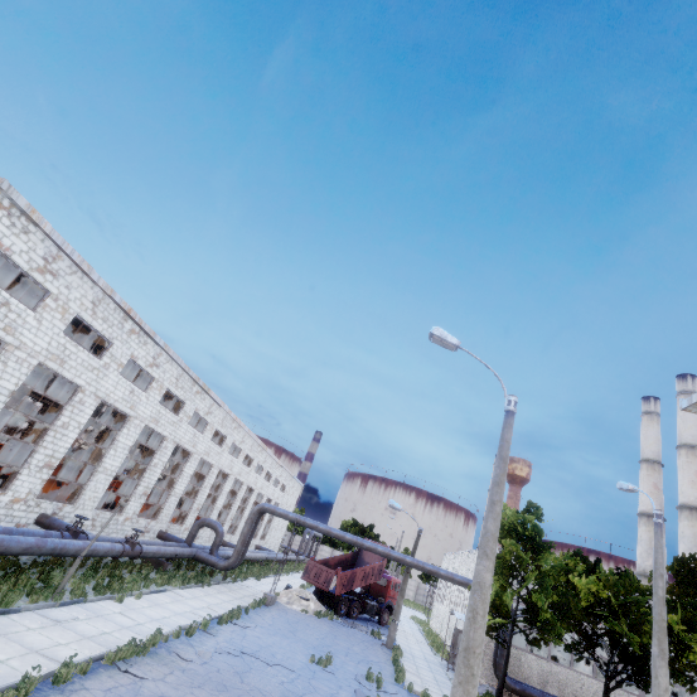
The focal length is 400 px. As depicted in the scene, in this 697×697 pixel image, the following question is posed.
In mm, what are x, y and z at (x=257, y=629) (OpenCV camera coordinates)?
(-4229, 13163, 19513)

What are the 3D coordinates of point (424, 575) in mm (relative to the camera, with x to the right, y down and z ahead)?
(14957, 44504, 80365)

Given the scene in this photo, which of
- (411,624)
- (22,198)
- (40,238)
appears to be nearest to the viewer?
(22,198)

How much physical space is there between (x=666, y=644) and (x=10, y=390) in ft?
80.7

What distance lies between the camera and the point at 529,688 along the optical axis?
22863mm

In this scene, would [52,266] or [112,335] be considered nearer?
[52,266]

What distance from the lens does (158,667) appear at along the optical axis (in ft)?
38.8

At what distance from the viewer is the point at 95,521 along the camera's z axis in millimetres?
23779

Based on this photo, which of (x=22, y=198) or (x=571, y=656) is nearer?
(x=22, y=198)

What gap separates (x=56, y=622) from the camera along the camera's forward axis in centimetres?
1228

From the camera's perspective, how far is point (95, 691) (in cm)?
950

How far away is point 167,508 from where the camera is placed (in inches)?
1211

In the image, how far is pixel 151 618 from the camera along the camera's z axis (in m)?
15.6

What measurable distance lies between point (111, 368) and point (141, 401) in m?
3.68

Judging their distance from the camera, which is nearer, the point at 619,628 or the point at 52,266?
the point at 52,266

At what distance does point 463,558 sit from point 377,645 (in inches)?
611

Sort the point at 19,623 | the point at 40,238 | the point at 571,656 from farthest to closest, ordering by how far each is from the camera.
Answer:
the point at 571,656 > the point at 40,238 > the point at 19,623

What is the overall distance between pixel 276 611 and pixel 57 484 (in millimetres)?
14953

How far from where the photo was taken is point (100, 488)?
23386mm

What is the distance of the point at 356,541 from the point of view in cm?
2674

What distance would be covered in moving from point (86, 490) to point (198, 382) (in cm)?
934

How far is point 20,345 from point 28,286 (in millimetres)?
9937

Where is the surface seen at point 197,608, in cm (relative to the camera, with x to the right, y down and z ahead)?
(-696, 1197, 1926)
